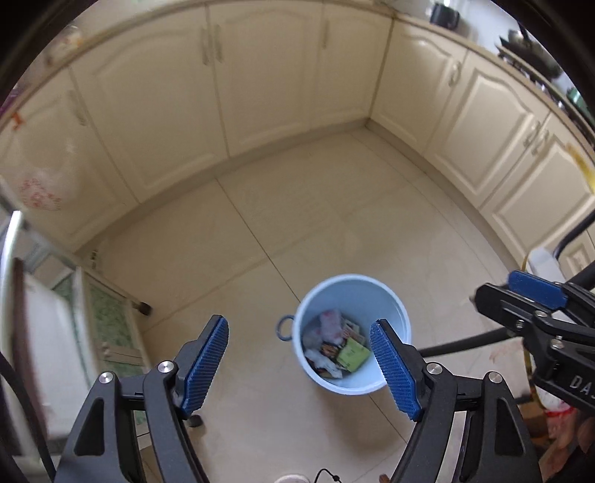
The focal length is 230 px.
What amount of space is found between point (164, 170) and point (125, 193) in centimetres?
14.8

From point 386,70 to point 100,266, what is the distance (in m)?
1.27

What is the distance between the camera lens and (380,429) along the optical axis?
1.451 ft

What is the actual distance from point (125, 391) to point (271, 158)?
2.824 feet

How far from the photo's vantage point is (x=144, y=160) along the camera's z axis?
533 millimetres

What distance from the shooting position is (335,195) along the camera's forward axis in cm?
74.2

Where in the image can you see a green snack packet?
(351,353)

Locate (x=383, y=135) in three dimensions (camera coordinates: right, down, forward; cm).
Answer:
(37.8, -57.0, 90.8)

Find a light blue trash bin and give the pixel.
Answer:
[357,293]

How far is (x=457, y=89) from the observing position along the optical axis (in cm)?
51.0

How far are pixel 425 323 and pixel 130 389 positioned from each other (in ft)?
2.18

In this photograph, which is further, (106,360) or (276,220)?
(276,220)

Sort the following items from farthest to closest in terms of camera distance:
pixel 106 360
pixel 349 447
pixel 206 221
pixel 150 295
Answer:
pixel 206 221 > pixel 150 295 > pixel 349 447 > pixel 106 360

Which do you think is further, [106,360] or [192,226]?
[192,226]

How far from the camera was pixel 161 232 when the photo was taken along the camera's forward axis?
64.2 cm

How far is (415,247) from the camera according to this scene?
676mm

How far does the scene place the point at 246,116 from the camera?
62.5 cm

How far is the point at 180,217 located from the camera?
0.67 meters

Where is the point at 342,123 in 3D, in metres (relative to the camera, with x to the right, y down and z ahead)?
(0.186, -0.586, 0.868)
